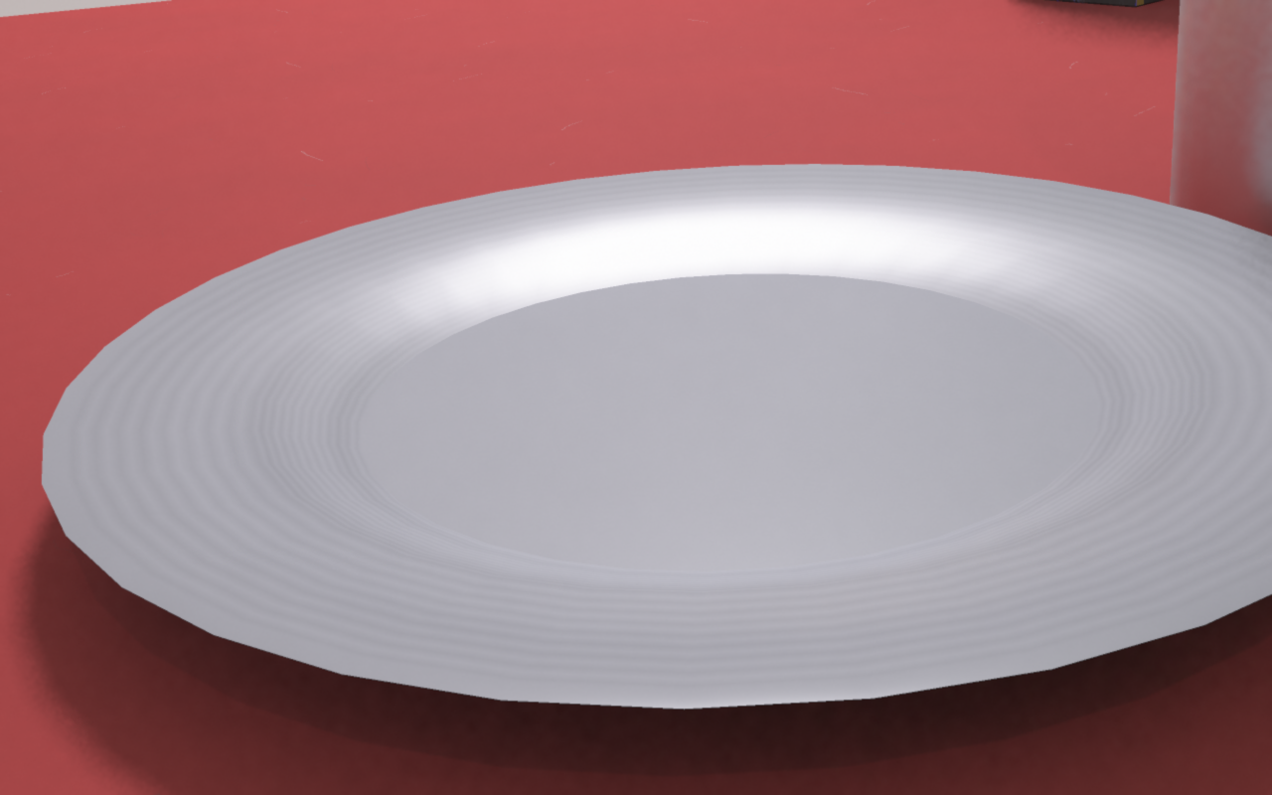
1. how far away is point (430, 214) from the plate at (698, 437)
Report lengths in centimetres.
The direct distance between the plate at (698, 437) and point (430, 214) works out to 10.8 centimetres.
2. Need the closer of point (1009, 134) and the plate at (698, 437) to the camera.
Depth-wise, of point (1009, 134) and the plate at (698, 437), the nearer is the plate at (698, 437).
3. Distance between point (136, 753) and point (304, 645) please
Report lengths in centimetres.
Point (136, 753) and point (304, 645) sit about 2.6 centimetres from each other.
